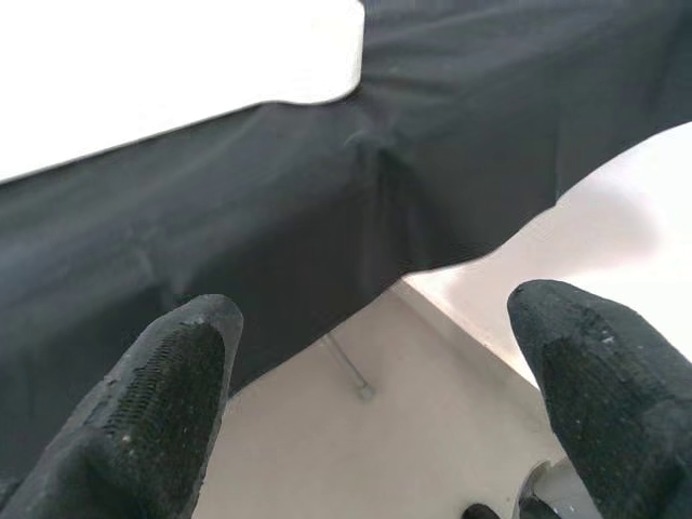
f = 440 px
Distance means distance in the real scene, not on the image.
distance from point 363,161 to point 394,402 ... 72.5 centimetres
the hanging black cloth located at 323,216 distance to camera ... 24.5 centimetres
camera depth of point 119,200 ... 21.9 centimetres
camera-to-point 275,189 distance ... 23.2 centimetres
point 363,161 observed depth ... 24.8 centimetres
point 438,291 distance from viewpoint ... 92.3 centimetres
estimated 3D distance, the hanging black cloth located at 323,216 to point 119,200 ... 10.4 centimetres
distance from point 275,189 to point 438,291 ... 73.4 centimetres
